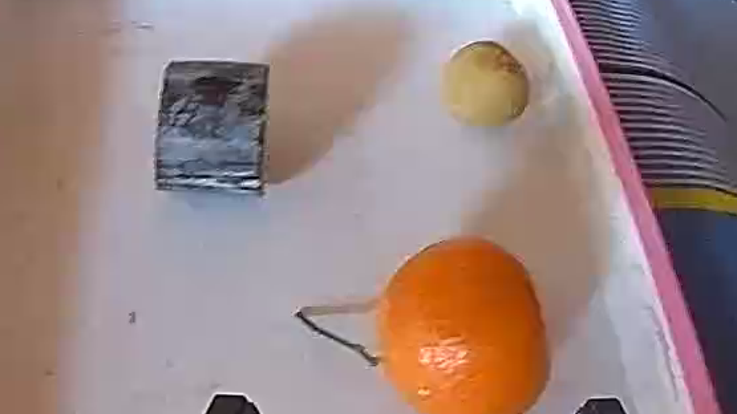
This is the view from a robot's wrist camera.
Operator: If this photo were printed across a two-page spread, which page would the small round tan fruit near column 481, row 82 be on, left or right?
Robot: Right.
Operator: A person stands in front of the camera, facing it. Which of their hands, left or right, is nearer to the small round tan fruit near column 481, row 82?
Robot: Left.
